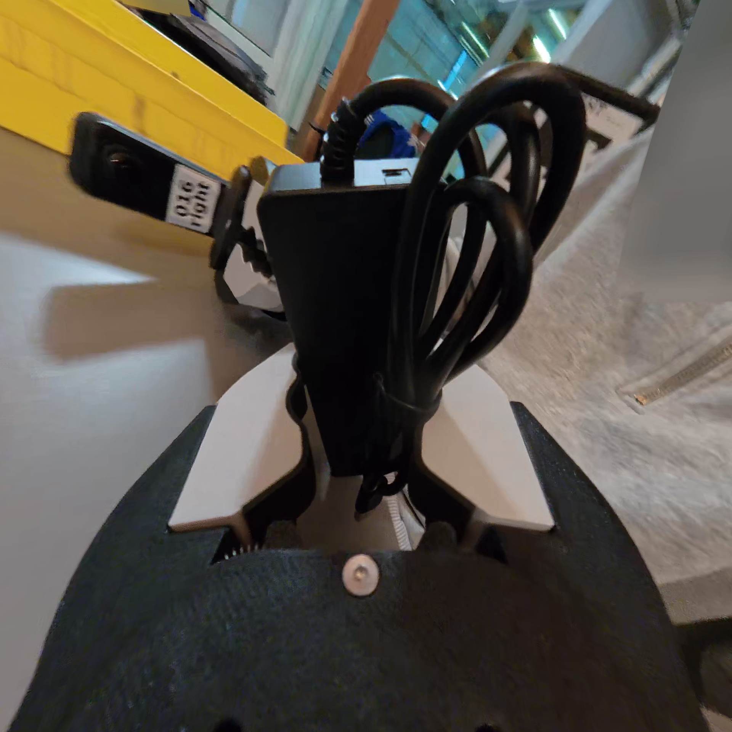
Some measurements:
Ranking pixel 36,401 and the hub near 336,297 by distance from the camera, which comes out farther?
Pixel 36,401.
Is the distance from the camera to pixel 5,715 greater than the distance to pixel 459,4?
No.
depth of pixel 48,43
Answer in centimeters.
About 22.0 cm.
